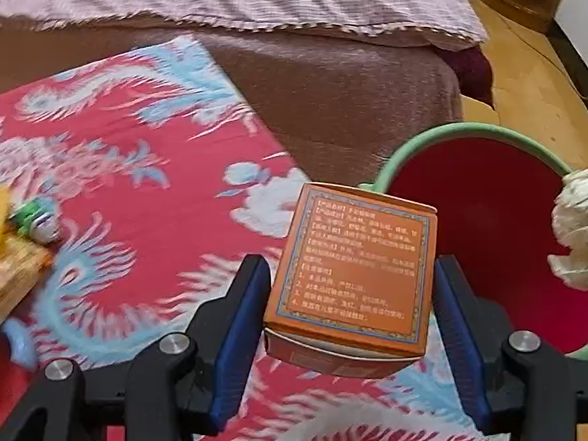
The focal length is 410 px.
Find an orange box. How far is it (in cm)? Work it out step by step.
Position in the image: (350, 291)
Endpoints: (277, 271), (430, 294)
Size in pixels = sqrt((430 - 277)^2 + (294 - 271)^2) = 155 px
True size: about 4.2 cm
Distance = focal length * true size / size in pixels = 410 * 4.2 / 155 = 11.1 cm
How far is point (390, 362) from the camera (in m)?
0.100
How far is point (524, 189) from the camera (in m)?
0.413
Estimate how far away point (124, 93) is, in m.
0.339
